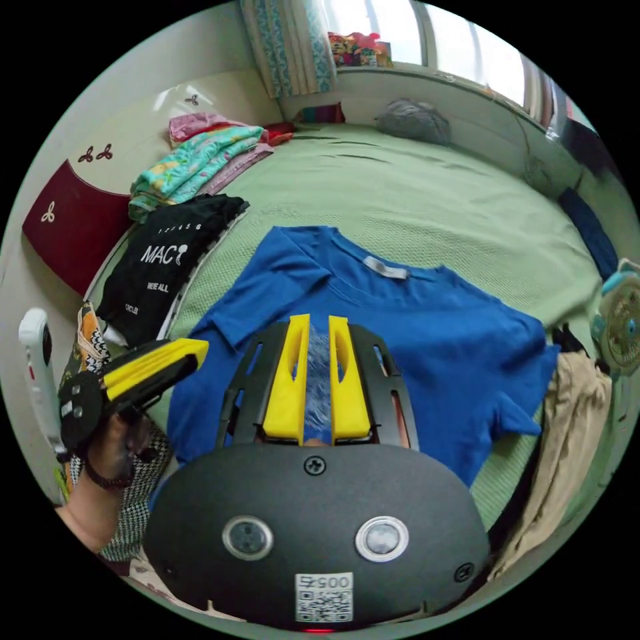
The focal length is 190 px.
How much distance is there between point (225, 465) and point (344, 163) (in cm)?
66.6

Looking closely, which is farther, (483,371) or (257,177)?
(257,177)

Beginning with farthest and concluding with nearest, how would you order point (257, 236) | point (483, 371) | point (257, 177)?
point (257, 177)
point (257, 236)
point (483, 371)

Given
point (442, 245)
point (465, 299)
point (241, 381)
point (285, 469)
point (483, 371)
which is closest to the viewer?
point (285, 469)

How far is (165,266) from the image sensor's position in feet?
0.825

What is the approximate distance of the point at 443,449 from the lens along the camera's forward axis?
14.8cm

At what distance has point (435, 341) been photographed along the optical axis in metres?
0.188

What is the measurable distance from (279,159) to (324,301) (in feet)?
2.222

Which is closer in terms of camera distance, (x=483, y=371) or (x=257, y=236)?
(x=483, y=371)

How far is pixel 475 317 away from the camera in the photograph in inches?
7.79

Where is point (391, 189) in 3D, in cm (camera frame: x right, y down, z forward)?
(15.6, -30.4, 34.3)

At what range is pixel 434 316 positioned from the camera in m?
0.211

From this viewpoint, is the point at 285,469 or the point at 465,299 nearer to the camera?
the point at 285,469

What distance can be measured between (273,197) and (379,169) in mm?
309

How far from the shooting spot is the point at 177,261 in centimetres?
25.2

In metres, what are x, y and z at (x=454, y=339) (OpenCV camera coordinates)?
(0.154, 0.019, 0.185)

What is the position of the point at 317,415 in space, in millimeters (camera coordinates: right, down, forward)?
(-6, 100, 188)

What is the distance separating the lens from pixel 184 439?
0.640 feet

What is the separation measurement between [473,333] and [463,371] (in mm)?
49

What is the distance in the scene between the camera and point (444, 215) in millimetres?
290

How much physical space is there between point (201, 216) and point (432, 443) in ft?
1.635

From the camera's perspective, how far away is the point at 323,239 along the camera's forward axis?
275 millimetres

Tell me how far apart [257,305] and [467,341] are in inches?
10.67
